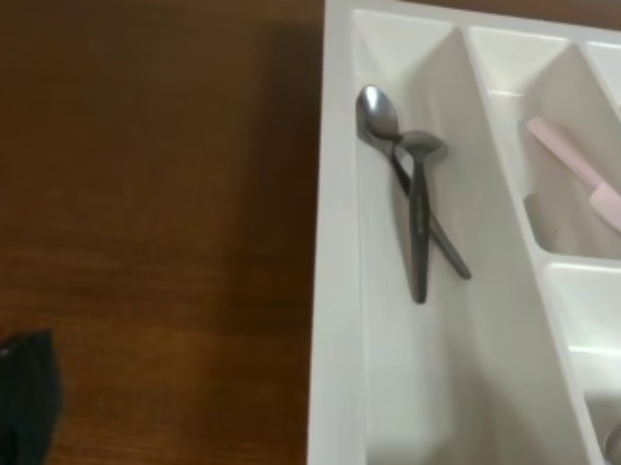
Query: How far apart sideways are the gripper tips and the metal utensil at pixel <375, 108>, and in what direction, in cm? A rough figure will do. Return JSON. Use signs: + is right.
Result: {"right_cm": 1}
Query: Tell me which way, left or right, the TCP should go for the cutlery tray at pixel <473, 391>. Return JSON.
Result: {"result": "right"}
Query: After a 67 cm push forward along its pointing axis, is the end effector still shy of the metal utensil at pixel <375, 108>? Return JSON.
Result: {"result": false}
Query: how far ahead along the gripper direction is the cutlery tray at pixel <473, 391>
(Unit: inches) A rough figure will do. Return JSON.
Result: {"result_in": 5}
